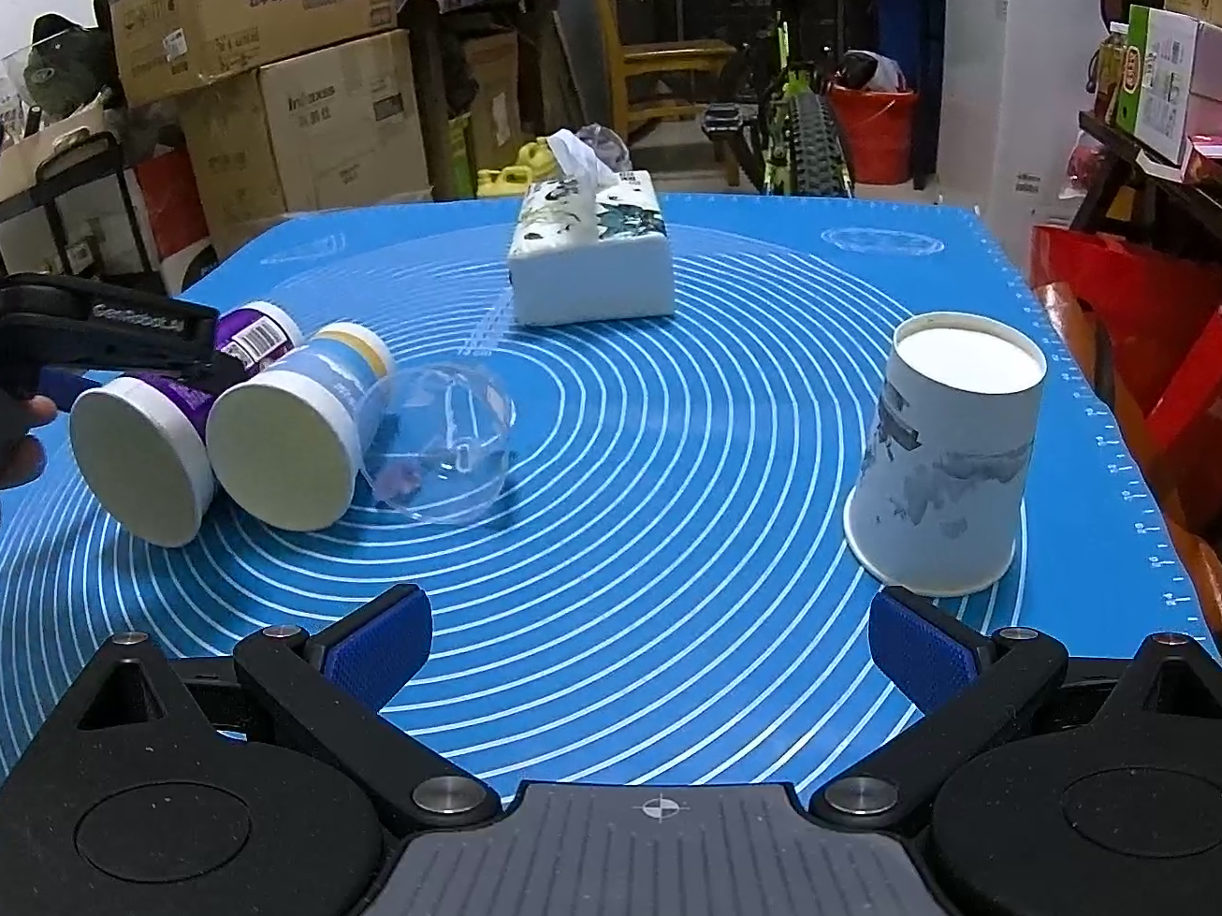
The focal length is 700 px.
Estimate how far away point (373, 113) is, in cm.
108.4
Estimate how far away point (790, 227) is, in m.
0.504
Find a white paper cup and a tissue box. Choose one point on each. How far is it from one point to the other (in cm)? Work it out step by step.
White paper cup: at (935, 501), depth ≈ 20.5 cm
Tissue box: at (587, 256), depth ≈ 36.5 cm
Difference in the image plane ≈ 16.9 cm
Depth difference = 36.5 - 20.5 = 16.0 cm
Straight-line distance = sqrt(difference in the image plane^2 + depth difference^2) = sqrt(16.9^2 + 16.0^2) = 23.3 cm
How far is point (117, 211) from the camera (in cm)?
91.7
